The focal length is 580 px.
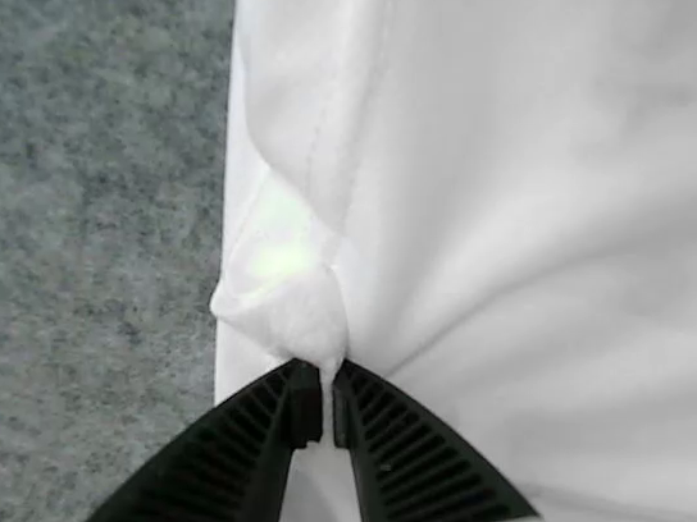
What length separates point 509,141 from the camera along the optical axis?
11.1 cm

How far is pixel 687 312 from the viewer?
0.379 feet

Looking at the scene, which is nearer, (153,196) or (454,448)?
(454,448)

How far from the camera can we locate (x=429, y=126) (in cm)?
11.1

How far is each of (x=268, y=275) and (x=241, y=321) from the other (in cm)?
1.1

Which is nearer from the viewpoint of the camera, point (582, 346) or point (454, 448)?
point (454, 448)

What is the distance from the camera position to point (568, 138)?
11.0 cm

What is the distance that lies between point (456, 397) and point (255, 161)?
0.205 ft

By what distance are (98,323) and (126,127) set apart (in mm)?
41

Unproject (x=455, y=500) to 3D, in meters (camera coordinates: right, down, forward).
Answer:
(0.016, 0.035, 0.085)

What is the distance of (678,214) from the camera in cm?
11.1

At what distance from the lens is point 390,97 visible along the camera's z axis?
11.1 centimetres

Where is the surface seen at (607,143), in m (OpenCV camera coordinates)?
(0.048, -0.022, 0.110)

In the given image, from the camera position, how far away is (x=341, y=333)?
0.12 m

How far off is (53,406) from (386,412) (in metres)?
0.07

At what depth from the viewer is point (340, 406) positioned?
111 millimetres

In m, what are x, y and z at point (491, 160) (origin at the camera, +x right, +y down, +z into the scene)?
(0.027, -0.019, 0.112)

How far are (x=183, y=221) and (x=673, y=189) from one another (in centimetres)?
9.4

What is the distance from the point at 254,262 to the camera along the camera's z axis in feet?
0.38

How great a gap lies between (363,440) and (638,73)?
83mm
